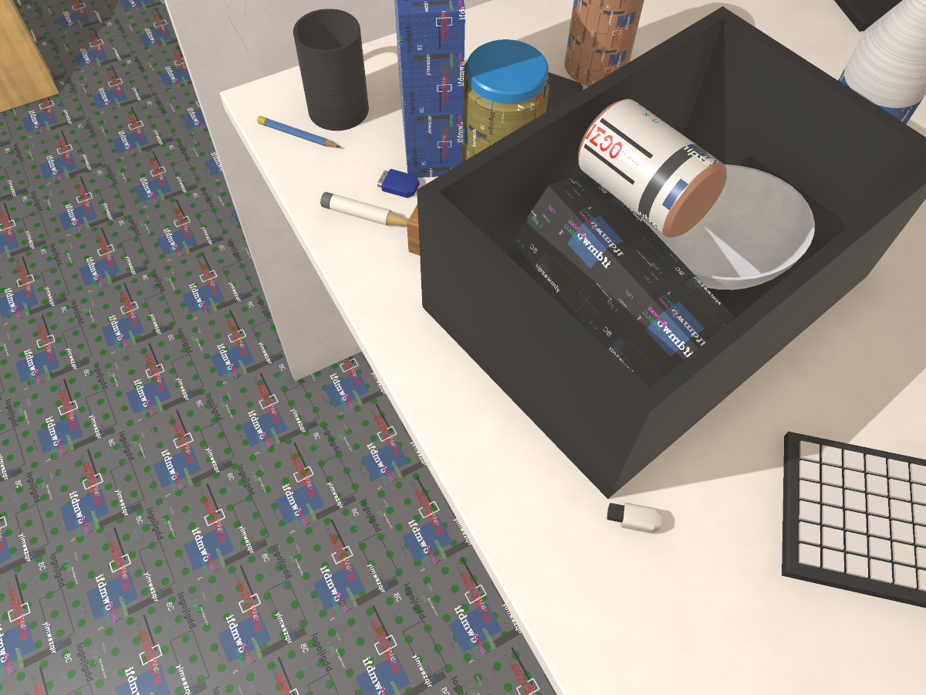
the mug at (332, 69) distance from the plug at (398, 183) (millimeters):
137
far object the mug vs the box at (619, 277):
mug
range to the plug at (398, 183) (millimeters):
863
